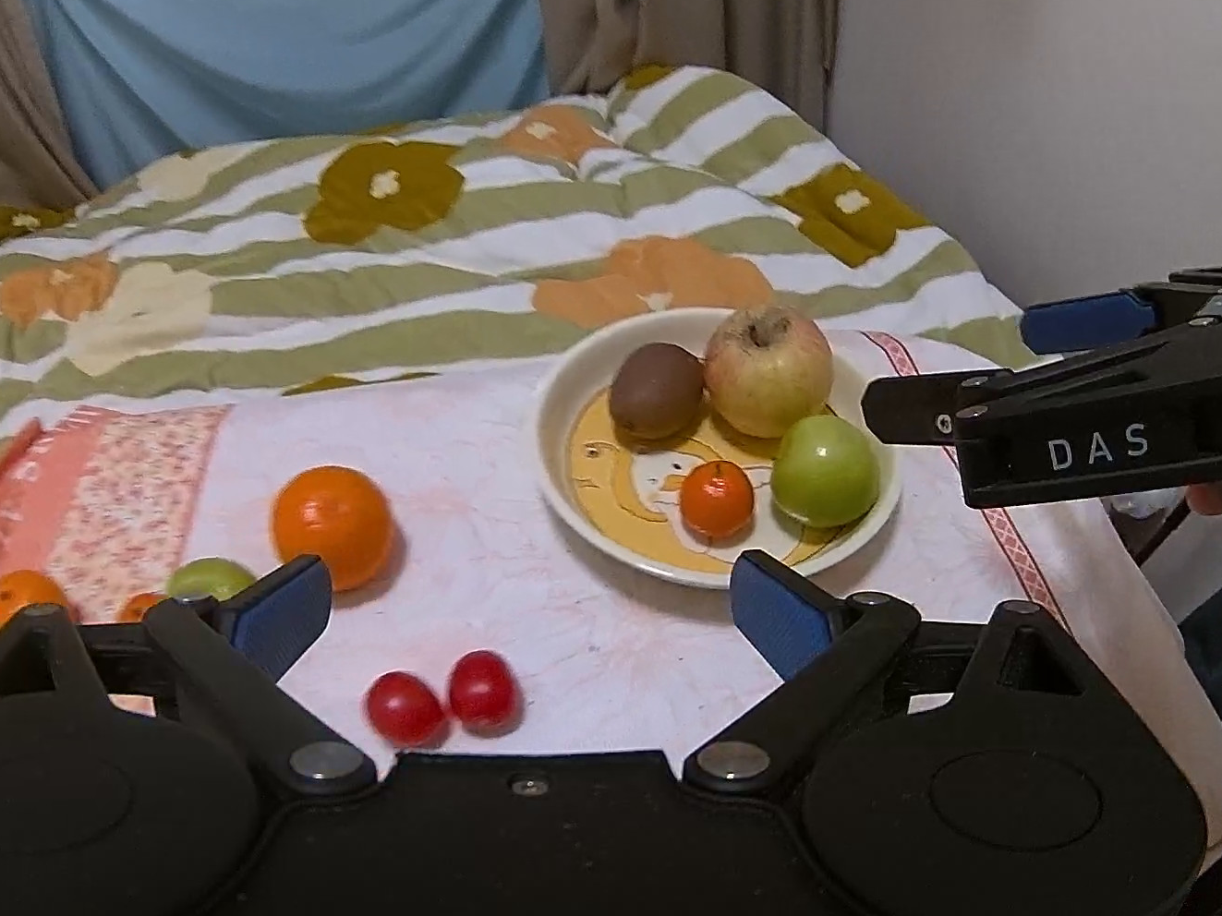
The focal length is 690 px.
Q: Looking at the gripper camera image, is the kiwi narrower than 1.2 inches?
1) No
2) Yes
A: 1)
Q: Which 3D move takes the kiwi at (657,391) to the white plate at (621,479), stated as camera left/right, up/down and forward/back distances?
1) left 0.8 inches, up 1.9 inches, back 0.1 inches
2) left 0.8 inches, down 1.9 inches, back 0.1 inches
A: 2)
